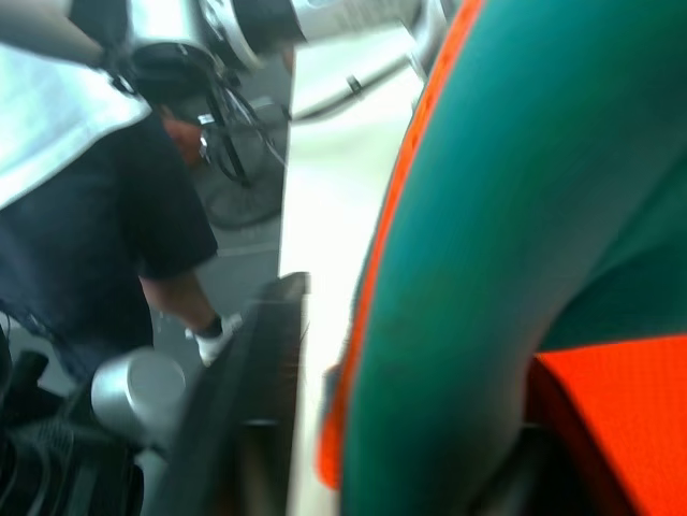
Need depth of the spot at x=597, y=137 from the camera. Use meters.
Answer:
0.056 meters
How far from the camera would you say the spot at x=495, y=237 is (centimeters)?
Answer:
6.0 centimeters
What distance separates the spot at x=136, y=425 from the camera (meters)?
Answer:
0.347 meters
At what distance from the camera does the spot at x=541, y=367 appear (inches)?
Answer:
2.7 inches
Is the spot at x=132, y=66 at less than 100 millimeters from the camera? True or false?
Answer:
false
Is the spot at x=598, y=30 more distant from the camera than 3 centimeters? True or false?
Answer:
true
